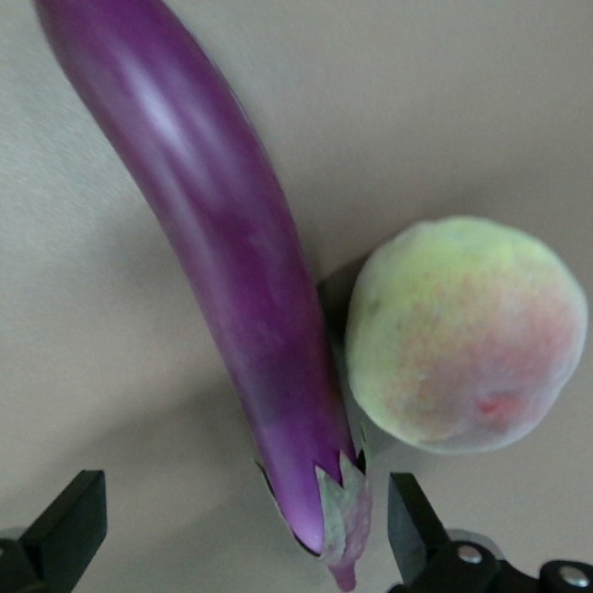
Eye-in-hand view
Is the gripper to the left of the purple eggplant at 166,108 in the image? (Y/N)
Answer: N
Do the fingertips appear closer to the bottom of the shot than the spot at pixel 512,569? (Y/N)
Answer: N.
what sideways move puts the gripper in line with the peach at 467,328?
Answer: Maybe 6.4 centimetres right.
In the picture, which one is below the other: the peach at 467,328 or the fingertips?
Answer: The fingertips appear below the peach at 467,328 in the picture.
